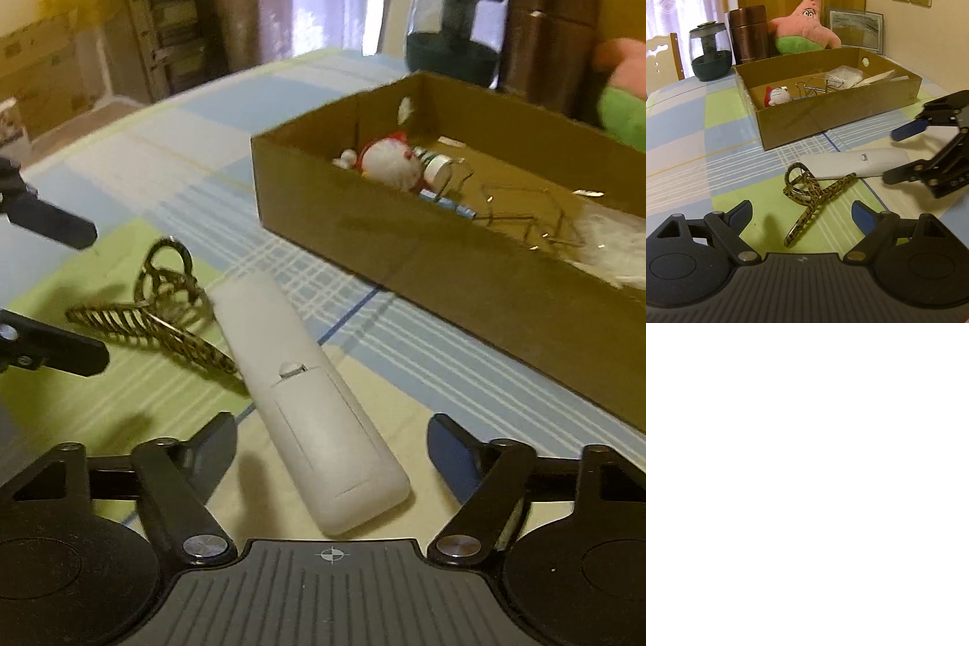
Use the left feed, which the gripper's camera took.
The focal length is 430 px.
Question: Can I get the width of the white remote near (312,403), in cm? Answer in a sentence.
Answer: To grasp the white remote near (312,403), the gripper must open about 3.7 centimetres.

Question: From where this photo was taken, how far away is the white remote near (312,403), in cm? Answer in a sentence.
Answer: Seen from the camera, the white remote near (312,403) lies at a depth of 16.7 centimetres.

